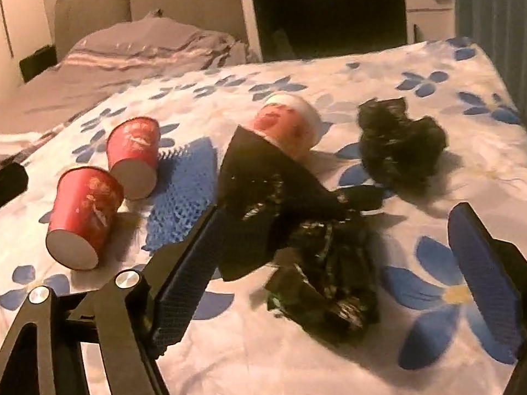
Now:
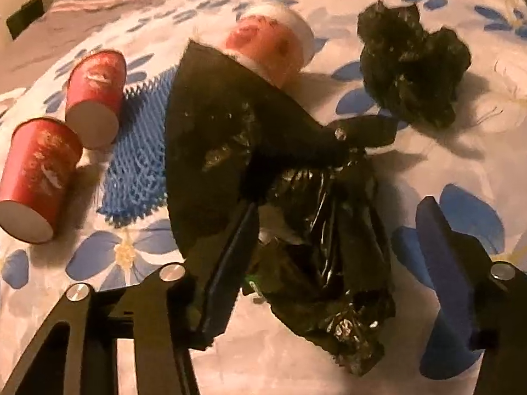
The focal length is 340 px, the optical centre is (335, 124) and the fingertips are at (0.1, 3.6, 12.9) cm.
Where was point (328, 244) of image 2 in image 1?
[332, 270]
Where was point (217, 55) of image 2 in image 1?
[255, 137]
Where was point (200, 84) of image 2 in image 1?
[244, 158]
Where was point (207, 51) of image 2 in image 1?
[250, 135]
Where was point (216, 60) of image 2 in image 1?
[255, 140]
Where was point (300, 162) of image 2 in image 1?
[313, 216]
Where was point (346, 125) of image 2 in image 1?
[346, 192]
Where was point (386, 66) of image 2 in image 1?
[378, 149]
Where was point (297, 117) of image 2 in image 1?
[311, 184]
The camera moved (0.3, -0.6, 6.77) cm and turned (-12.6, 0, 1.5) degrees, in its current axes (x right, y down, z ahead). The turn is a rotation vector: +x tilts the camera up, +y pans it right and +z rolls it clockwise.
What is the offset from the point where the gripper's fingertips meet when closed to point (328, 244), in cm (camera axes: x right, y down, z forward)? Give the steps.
Same point in image 1: (332, 270)
Lens distortion: too large to triangulate
Depth ≈ 13.0 cm
Right of the camera ≈ -0.3 cm
Down from the camera ≈ 4.8 cm
Offset = (right, down, depth) − fingertips = (-0.3, 4.8, 13.0) − (0.1, 3.6, 12.9) = (-0.4, 1.2, 0.1) cm
Would the fingertips close on that exact spot? maybe
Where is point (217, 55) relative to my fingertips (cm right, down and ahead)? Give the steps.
Same point in image 1: (255, 137)
Lens distortion: too large to triangulate
Depth ≈ 14.7 cm
Right of the camera ≈ -5.4 cm
Down from the camera ≈ -3.2 cm
Offset = (right, down, depth) − fingertips = (-5.4, -3.2, 14.7) − (0.1, 3.6, 12.9) = (-5.5, -6.8, 1.8) cm
Would the fingertips close on that exact spot? no
